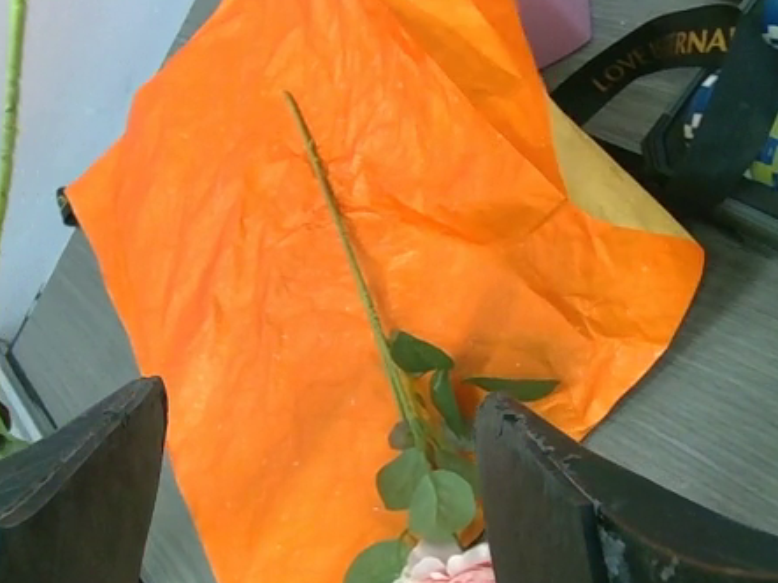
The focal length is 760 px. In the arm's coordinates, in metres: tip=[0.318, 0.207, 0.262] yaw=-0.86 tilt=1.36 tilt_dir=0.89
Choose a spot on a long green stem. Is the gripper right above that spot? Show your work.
Long green stem: at (309, 144)
Where the gripper would land: (695, 532)
Error right in the picture ≈ -0.213 m
Error up in the picture ≈ 0.292 m
Picture right, in the arm's axes = (cos(yaw), sin(yaw)) = (cos(-0.86), sin(-0.86)) = (0.652, -0.758)
Picture up, in the arm's axes = (-sin(yaw), cos(yaw)) = (0.758, 0.652)
Move = error right × picture right + error up × picture up = -0.213 × (0.652, -0.758) + 0.292 × (0.758, 0.652) = (0.082, 0.352) m
Target = tip + move = (0.318, 0.207) + (0.082, 0.352) = (0.400, 0.559) m
Length of the move = √(0.082² + 0.352²) = 0.361 m
Lined up (within 0.02 m)? 0.361 ≥ 0.02, so no
